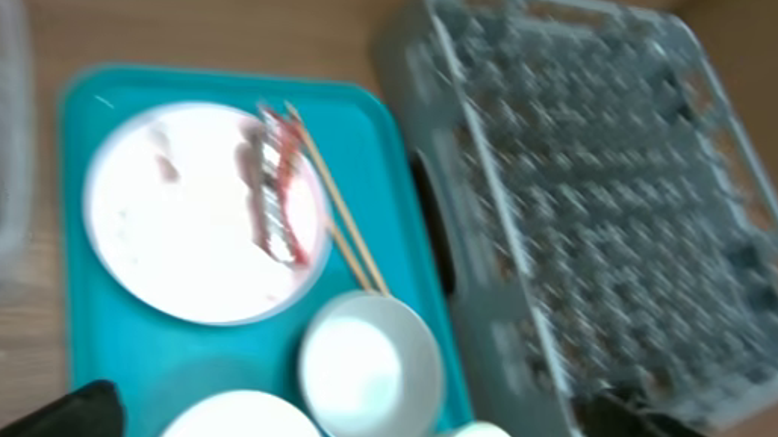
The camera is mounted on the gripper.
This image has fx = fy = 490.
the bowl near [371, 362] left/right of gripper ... Right
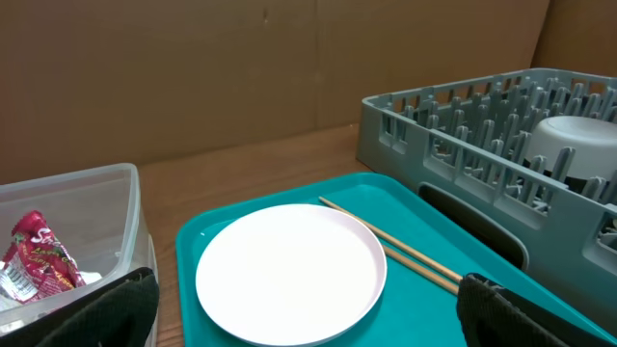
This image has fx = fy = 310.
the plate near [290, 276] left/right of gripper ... Left
